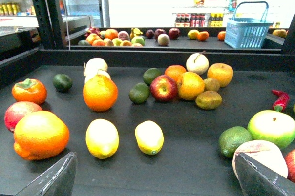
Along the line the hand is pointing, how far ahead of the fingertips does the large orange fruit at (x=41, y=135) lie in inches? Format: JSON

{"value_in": 8.5}

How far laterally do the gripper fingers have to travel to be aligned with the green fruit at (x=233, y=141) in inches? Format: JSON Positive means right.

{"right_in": 7.1}

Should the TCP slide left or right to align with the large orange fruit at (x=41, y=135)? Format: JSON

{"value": "left"}

